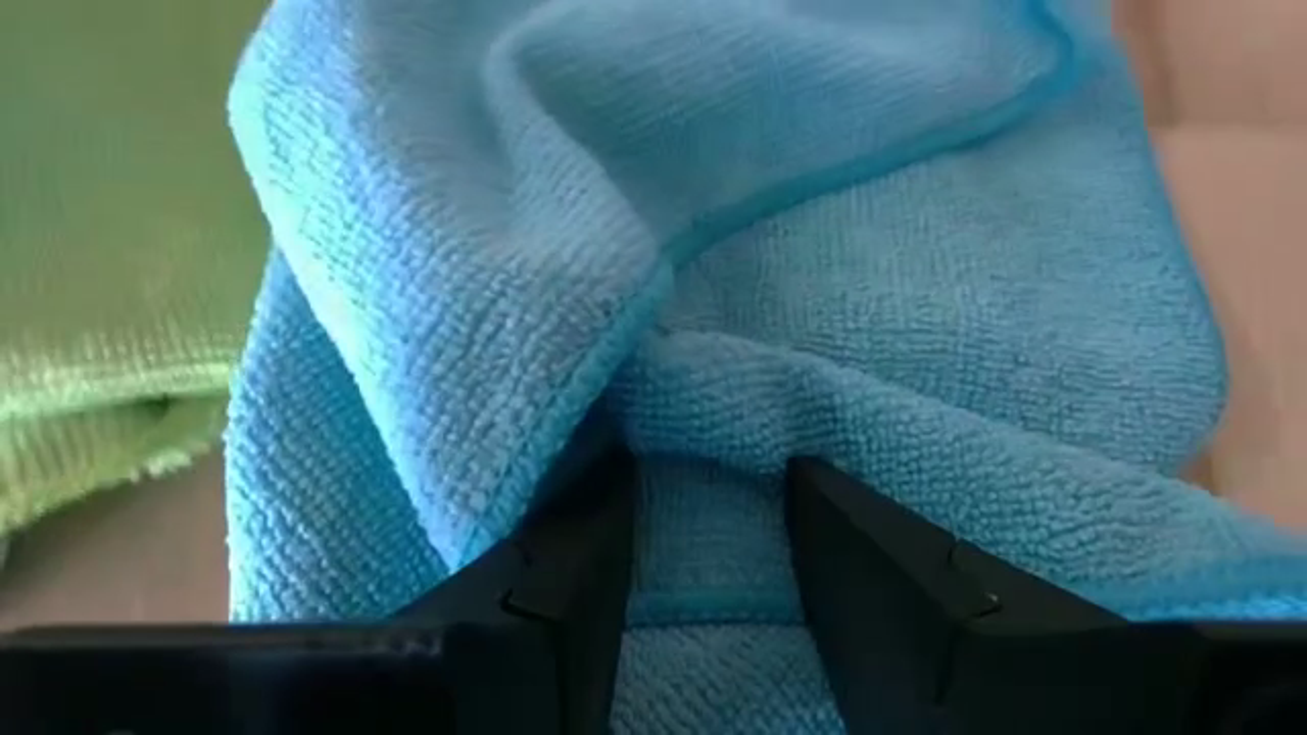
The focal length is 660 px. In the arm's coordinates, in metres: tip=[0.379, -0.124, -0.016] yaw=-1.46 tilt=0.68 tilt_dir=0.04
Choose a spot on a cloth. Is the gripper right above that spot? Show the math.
Cloth: at (705, 491)
Where the gripper would land: (719, 488)
Offset right in the picture: about -0.003 m
Offset up in the picture: about -0.002 m
Picture right, in the arm's axes = (cos(yaw), sin(yaw)) = (cos(-1.46), sin(-1.46)) = (0.111, -0.994)
Picture up, in the arm's axes = (-sin(yaw), cos(yaw)) = (0.994, 0.111)
Move = offset right * picture right + offset up * picture up = -0.003 * (0.111, -0.994) + (-0.002) * (0.994, 0.111) = (-0.002, 0.003) m
Target = tip + move = (0.379, -0.124) + (-0.002, 0.003) = (0.377, -0.121) m
Distance to move = sqrt((-0.002)^2 + 0.003^2) = 0.004 m
Lined up (within 0.02 m)? 0.004 < 0.02, so yes
